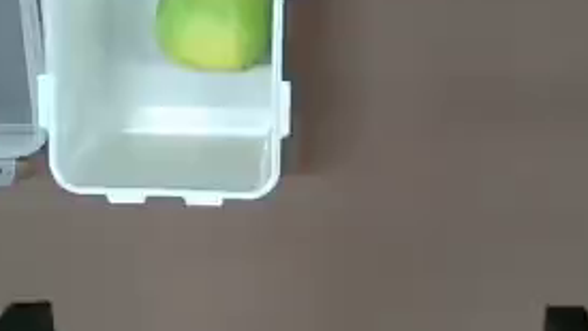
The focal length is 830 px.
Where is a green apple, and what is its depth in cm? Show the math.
Location: (212, 18)
Opposite edges: (157, 18), (270, 18)
Apparent span = 270 - 157 = 113 px
True span ≈ 7.4 cm
Distance from the camera = focal length · true span / apparent span = 830 · 7.4 / 113 = 54.4 cm
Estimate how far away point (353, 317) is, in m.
0.669
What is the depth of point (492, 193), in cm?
65.0
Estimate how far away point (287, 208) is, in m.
0.650
